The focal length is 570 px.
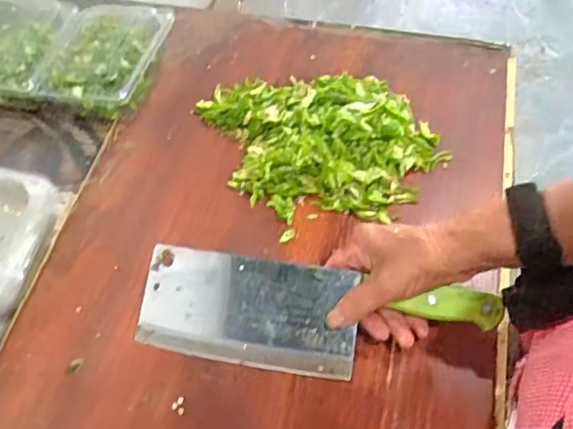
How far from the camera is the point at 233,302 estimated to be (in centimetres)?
46.7

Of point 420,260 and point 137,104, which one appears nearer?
point 420,260

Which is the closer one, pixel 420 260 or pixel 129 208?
pixel 420 260

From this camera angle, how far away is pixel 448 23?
2158 mm

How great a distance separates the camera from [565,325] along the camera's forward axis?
0.40 meters

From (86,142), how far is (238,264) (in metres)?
0.25

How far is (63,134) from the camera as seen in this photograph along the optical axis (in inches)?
23.75

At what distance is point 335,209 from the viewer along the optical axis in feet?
1.77

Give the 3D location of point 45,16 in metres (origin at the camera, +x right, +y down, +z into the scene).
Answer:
(-0.270, -0.222, 0.638)

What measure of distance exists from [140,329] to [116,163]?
0.583 ft

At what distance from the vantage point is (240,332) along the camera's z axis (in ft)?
1.52

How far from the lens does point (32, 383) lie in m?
0.45

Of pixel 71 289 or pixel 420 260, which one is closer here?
pixel 420 260

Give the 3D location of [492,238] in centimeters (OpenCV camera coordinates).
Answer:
(14.7, 1.7, 40.7)

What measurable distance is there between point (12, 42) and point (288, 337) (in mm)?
437

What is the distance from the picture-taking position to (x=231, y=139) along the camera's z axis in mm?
586

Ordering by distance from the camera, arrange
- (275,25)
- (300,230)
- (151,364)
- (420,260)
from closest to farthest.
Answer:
(420,260) < (151,364) < (300,230) < (275,25)

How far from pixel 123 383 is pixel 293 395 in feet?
0.45

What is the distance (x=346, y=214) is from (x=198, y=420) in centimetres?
22.6

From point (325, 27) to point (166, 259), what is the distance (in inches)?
14.03

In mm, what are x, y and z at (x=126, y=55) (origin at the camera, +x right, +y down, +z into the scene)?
(-171, -170, 608)

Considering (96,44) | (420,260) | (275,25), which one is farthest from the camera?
(275,25)

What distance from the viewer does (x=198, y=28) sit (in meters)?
0.68
